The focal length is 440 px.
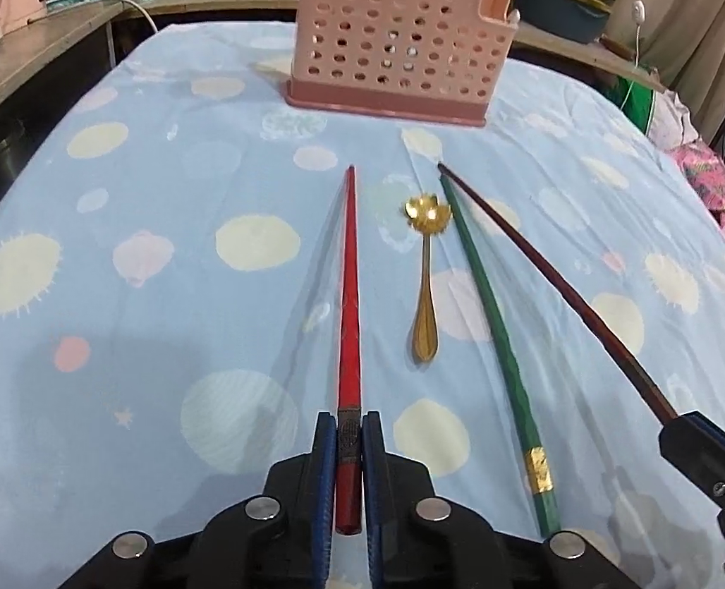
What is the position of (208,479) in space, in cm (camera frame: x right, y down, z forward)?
(-5.9, 7.1, 14.8)

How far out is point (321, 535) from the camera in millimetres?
71

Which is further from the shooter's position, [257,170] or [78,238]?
[257,170]

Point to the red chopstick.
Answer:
(349, 290)

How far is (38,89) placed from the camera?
18.38 inches

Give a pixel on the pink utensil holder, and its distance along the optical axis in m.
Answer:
(393, 30), 0.296 m

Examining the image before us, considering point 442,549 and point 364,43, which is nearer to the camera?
point 442,549

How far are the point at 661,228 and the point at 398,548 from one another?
379mm

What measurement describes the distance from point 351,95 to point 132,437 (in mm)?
302

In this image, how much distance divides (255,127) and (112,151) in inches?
4.37

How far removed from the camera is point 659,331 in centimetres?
23.9

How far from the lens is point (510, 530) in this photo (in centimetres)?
15.1

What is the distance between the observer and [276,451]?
161 millimetres

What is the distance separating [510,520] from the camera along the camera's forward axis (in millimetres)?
154

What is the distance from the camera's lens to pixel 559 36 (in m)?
0.744

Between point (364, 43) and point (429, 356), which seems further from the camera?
point (364, 43)

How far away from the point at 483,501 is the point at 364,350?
3.37 inches

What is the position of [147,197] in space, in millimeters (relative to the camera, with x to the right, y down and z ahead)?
(-133, -62, 243)

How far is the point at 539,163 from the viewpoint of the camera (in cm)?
34.0
